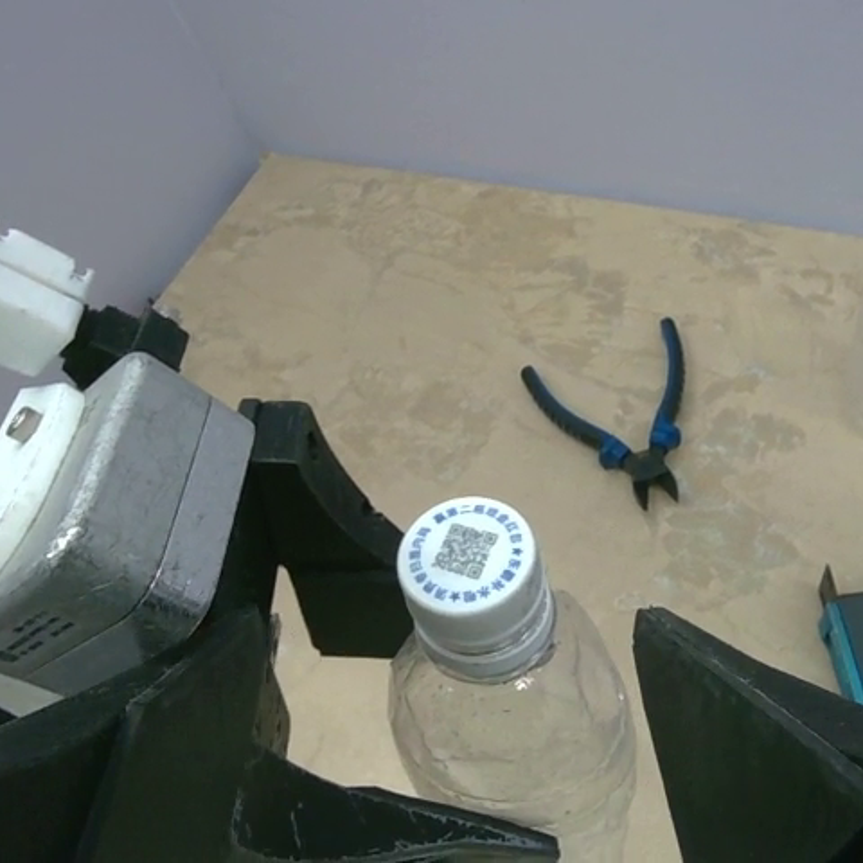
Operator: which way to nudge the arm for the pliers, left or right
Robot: right
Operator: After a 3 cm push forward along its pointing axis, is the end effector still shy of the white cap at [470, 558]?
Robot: no
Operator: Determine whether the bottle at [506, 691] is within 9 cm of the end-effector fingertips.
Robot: yes
